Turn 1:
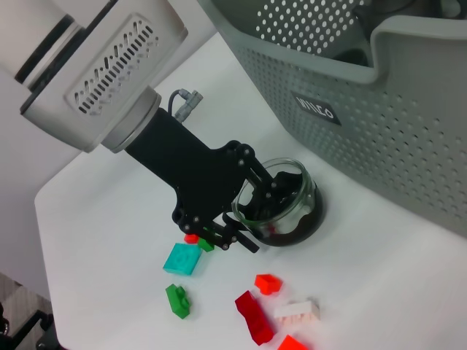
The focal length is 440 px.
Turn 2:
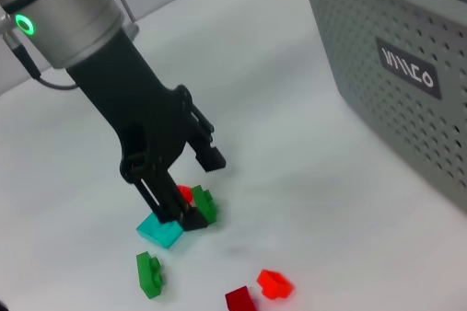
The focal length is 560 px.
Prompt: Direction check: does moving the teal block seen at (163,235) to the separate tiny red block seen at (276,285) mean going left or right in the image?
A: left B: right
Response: B: right

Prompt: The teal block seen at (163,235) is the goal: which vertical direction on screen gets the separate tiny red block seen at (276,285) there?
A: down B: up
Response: B: up

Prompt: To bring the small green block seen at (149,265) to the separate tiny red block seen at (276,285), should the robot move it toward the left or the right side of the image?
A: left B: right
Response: B: right

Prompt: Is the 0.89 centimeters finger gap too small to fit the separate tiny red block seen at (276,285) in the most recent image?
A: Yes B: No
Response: A: Yes

